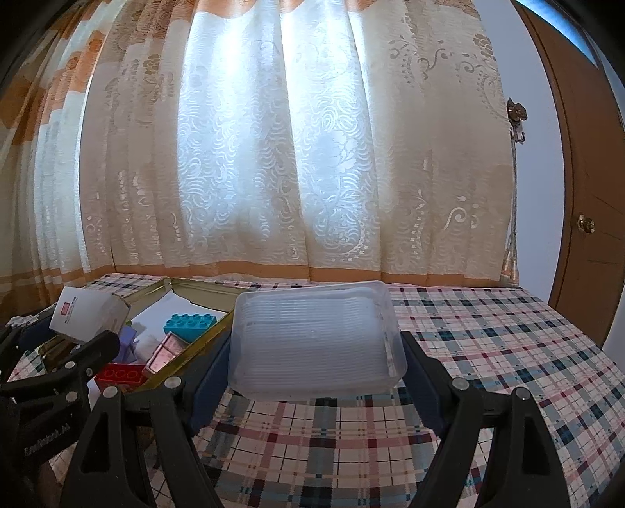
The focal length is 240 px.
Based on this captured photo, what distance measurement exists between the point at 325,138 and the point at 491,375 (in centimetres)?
45.6

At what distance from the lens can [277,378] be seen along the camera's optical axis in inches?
3.69

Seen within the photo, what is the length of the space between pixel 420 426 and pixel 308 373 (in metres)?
0.15

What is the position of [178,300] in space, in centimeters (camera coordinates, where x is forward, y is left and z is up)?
(37.6, 24.4, -5.6)

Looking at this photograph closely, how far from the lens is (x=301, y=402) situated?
0.670 feet

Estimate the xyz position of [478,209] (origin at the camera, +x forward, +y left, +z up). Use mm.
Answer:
(400, -335, 123)

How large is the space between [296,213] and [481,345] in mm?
392

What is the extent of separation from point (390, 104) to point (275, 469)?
0.55m

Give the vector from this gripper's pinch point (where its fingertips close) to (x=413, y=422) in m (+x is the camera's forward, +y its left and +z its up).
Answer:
(0.042, -0.087, -0.101)

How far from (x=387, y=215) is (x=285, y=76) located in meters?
0.35

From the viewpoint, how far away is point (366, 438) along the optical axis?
0.16 metres

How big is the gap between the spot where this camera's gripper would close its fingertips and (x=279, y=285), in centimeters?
36.6

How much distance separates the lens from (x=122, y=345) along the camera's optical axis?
201 millimetres

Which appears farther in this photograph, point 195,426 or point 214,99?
point 214,99

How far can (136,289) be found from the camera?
1.478 feet

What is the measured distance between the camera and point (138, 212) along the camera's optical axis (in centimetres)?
48.3

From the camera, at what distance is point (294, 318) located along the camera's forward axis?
0.11 meters

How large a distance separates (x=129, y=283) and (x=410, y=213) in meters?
0.67

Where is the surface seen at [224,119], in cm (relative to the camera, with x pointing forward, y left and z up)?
(43.0, 20.3, 33.2)

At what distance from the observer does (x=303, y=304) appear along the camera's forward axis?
11.8 centimetres

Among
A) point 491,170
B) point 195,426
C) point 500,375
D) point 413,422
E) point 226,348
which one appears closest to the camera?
point 195,426

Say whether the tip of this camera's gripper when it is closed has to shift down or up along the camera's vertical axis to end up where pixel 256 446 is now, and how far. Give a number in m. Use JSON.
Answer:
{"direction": "down", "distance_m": 0.108}

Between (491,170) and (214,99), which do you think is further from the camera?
(214,99)

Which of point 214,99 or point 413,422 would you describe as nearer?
point 413,422

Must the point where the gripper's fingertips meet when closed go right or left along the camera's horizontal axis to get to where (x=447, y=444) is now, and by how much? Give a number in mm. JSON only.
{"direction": "right", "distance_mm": 34}

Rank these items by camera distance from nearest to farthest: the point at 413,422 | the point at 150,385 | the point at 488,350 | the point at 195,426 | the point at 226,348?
the point at 195,426
the point at 226,348
the point at 150,385
the point at 413,422
the point at 488,350

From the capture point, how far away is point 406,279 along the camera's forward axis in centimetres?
48.0
